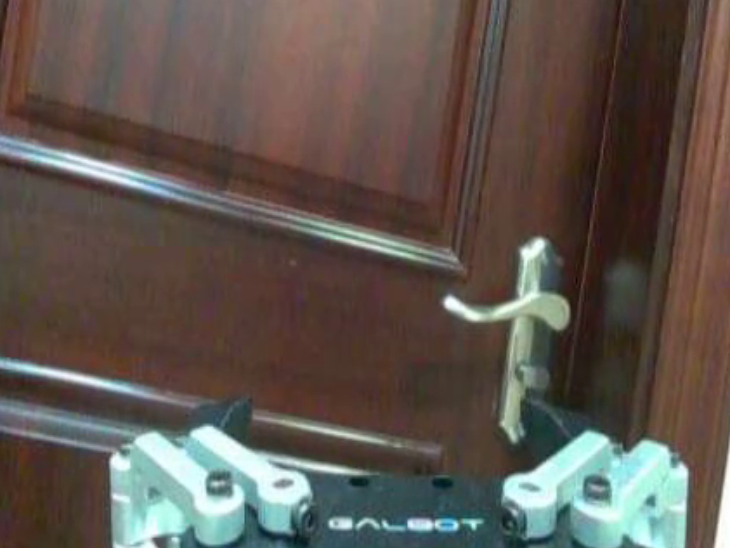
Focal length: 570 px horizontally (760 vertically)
(1) What's the distance from my viewpoint to the point at (295,307)? In inches, please. No need to be exact.
Solution: 20
(2) Give the 3D distance separating the point at (690,448) and the point at (403,370). In inches, please. No need to be exact.
Solution: 9
(3) What is the true 3D distance from the point at (295,417) to the point at (108,323)? In inches, please. No need to be exact.
Solution: 7
(4) So how much further back is the point at (387,450) than the point at (690,448), then? In inches, please. No need to be exact.
Solution: 3
(5) Straight-line distance, the point at (295,307) to the point at (387,450)? In inches, please. No need to be exact.
Solution: 5
(6) From the camera, how far is the point at (108,323)? In inches, please. No need to be exact.
Solution: 19
